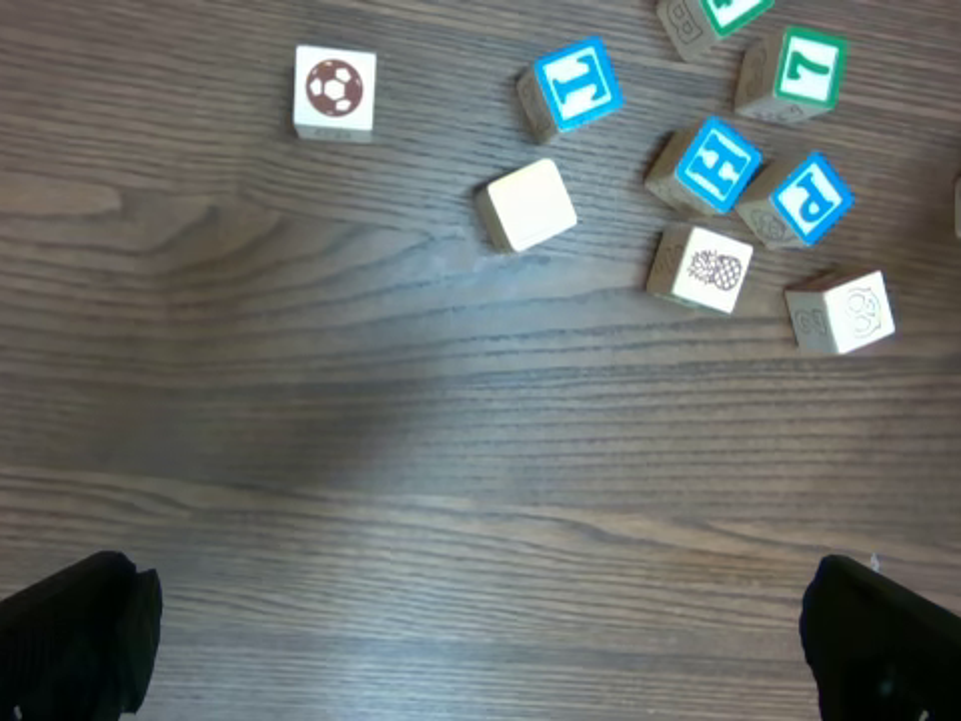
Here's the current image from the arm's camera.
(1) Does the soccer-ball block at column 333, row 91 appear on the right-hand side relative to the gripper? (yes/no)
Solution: No.
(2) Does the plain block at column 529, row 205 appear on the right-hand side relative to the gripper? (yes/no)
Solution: Yes.
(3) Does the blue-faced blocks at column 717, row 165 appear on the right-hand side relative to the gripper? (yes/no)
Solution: Yes.
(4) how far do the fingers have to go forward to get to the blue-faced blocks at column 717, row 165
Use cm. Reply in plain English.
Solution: Ignoring sideways offset, the blue-faced blocks at column 717, row 165 is ahead of the fingertips along the tool axis by 21.2 cm.
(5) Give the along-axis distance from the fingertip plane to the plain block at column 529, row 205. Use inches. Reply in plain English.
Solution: The fingertips would draw level with the plain block at column 529, row 205 after a forward move of 7.7 in.
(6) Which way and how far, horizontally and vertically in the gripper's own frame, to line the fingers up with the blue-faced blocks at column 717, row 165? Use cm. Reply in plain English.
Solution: Aligning the claw with the blue-faced blocks at column 717, row 165 in the end effector's frame takes 11.1 cm to the right and 2.7 cm up.
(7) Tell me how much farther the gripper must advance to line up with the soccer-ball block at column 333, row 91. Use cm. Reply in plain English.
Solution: Looking down the gripper's axis, the fingertips are behind the soccer-ball block at column 333, row 91 by 19.8 cm.
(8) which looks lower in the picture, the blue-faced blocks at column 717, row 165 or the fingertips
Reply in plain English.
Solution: In the picture, the fingertips appear lower than the blue-faced blocks at column 717, row 165.
